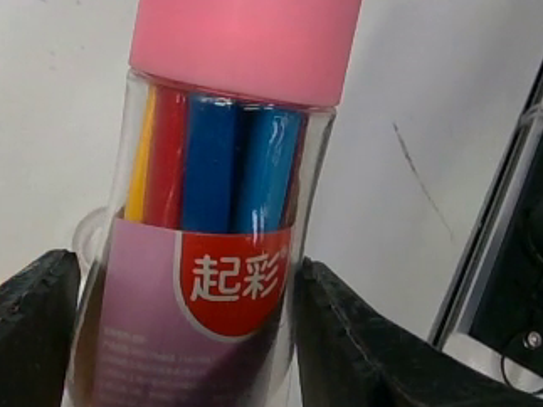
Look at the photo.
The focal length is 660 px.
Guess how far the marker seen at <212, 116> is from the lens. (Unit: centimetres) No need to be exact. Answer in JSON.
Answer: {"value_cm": 12}
